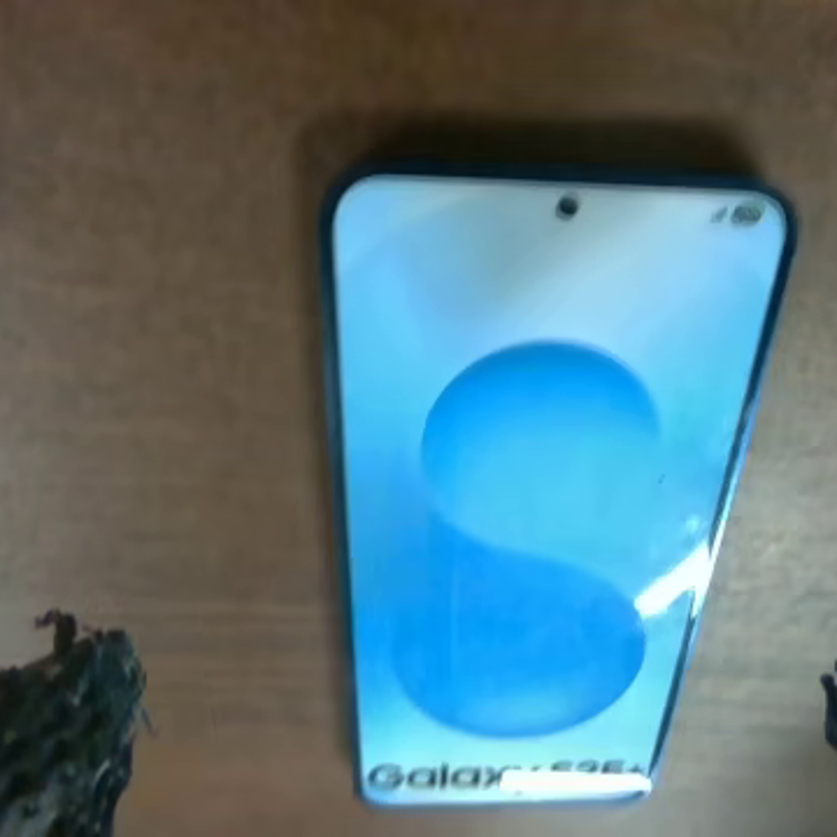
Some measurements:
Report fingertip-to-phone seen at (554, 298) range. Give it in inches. 2.5 inches
